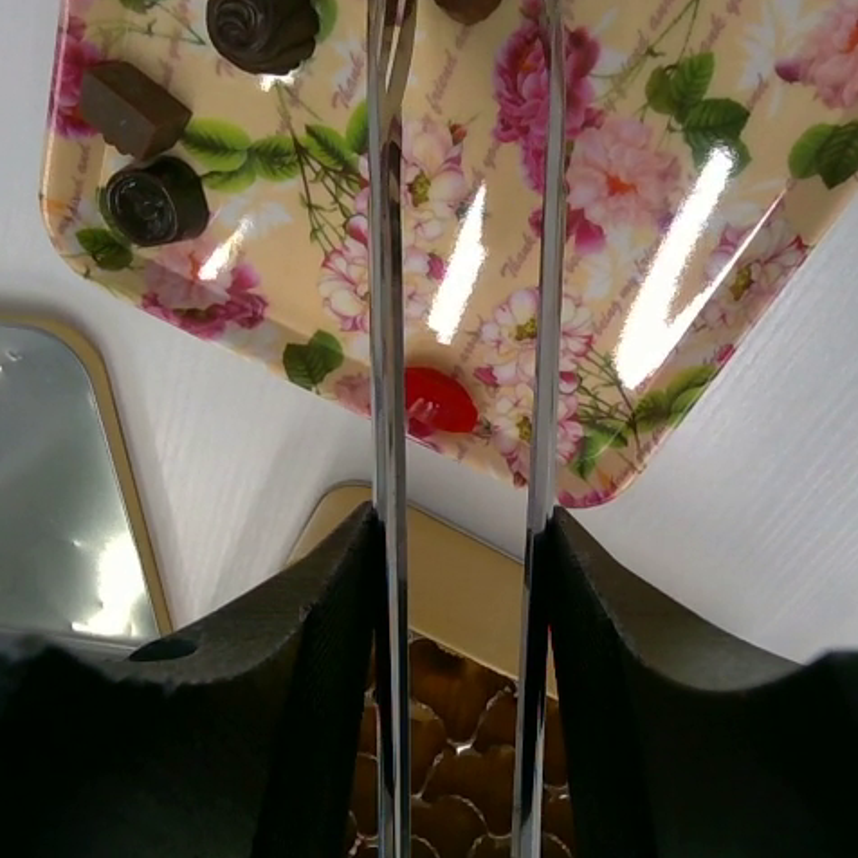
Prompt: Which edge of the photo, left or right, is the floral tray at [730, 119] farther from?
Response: Left.

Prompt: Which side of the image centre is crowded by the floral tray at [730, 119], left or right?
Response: Right.

